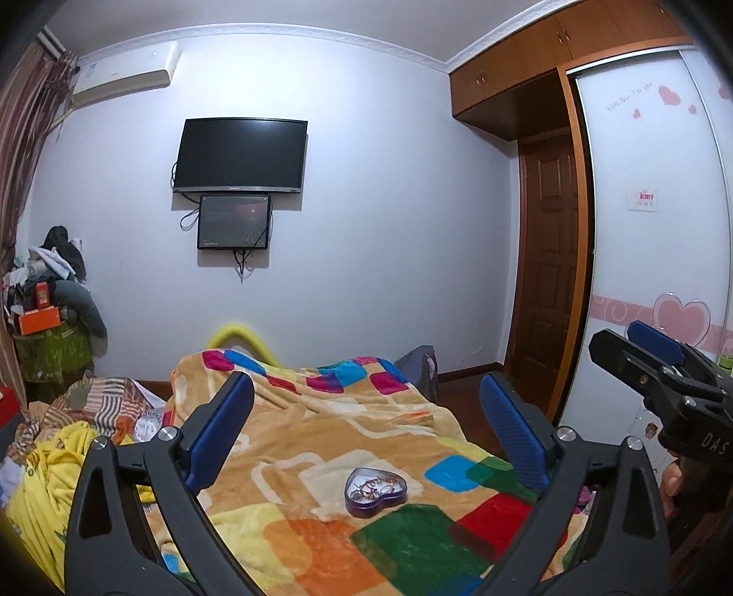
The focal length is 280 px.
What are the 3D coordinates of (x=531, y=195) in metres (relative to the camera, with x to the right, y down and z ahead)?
(1.321, -0.806, 1.888)

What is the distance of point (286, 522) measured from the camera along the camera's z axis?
281 millimetres

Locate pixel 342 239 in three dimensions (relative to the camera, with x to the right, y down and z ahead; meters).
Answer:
(-0.146, -0.332, 1.630)

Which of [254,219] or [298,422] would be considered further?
[254,219]

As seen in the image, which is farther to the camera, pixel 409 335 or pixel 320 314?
pixel 409 335

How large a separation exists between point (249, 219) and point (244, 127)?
541 mm

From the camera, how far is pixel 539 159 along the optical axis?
1752mm

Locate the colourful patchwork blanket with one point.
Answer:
[321,413]

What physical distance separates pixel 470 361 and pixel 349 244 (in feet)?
4.56

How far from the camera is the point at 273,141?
4.329 feet

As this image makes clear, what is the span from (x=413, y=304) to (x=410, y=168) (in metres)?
0.91

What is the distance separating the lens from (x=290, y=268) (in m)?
1.55

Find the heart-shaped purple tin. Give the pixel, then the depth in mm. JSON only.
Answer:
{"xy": [377, 492], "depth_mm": 373}

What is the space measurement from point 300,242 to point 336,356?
730 mm

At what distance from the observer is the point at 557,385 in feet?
3.54

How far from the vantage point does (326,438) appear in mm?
515

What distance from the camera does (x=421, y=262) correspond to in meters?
1.85

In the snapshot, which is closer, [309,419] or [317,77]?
[309,419]

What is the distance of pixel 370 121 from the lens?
1.56 metres
